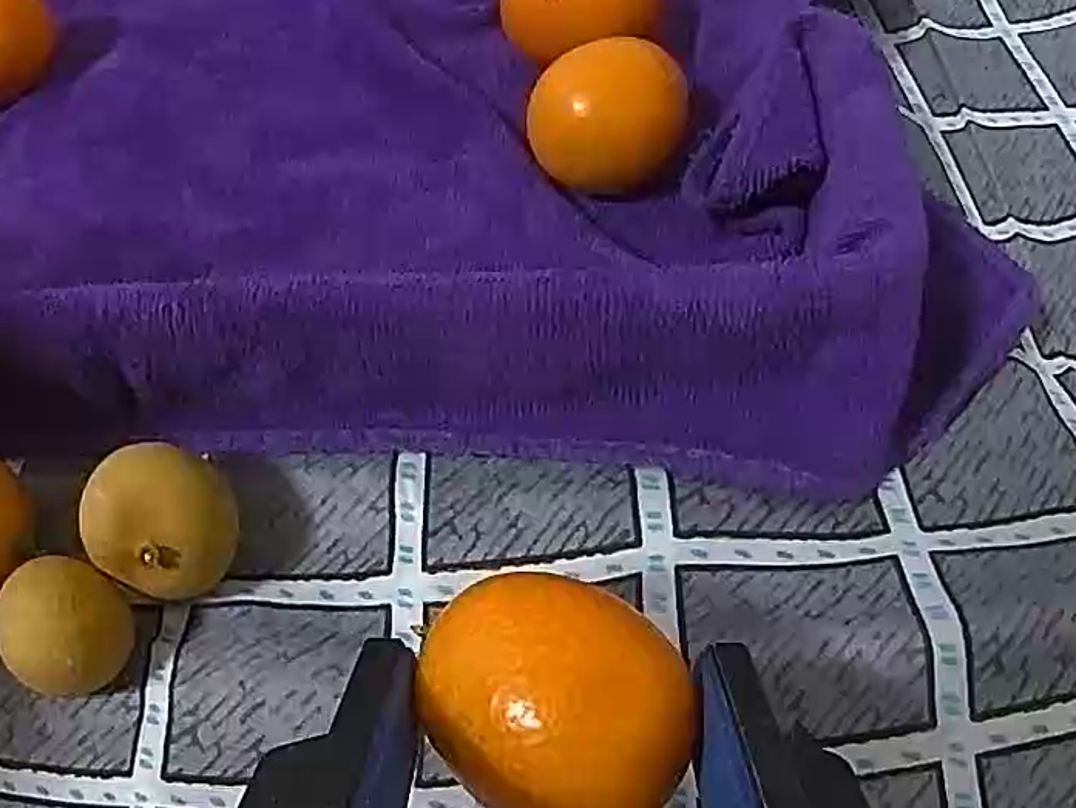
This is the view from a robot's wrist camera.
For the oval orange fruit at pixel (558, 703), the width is 1.4 in.
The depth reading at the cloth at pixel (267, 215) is 8.0 in.
